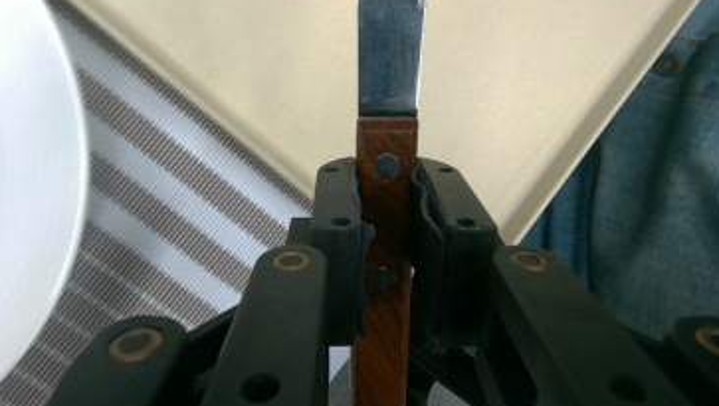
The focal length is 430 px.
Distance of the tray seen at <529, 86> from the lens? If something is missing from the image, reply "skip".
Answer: 207 mm
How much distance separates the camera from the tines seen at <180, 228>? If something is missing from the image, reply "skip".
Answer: skip
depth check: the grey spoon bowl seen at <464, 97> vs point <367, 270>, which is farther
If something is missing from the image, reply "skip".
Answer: skip
